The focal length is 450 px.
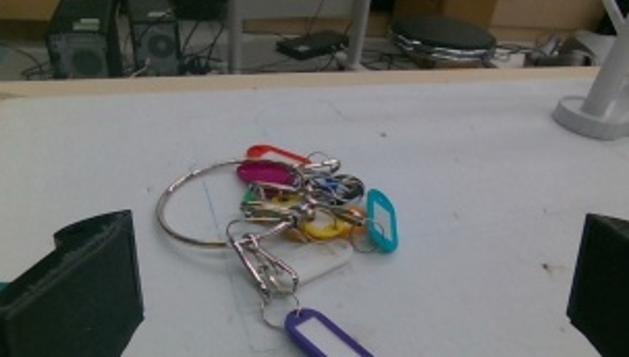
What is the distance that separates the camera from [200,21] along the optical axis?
2.62 m

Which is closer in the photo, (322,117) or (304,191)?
(304,191)

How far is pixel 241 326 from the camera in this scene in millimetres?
195

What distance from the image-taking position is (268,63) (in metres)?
2.21

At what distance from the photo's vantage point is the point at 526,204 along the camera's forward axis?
0.30 meters

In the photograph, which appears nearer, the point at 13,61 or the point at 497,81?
the point at 497,81

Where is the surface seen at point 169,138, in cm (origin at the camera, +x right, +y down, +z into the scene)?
(-10.3, -2.8, 32.0)

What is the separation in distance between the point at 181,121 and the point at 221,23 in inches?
97.44

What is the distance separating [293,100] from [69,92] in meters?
0.20

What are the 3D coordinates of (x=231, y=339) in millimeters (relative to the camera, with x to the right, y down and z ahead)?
(-36, 69, 190)

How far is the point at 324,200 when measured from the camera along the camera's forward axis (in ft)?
0.87

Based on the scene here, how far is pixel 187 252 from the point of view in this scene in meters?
0.23

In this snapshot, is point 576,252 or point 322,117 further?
point 322,117

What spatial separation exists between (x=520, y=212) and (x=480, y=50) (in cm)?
110.1

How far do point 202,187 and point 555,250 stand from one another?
0.21 metres

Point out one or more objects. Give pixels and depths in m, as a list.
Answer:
- purple tag (333,347): 0.188 m

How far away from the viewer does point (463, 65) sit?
4.188 feet

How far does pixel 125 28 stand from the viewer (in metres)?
1.70
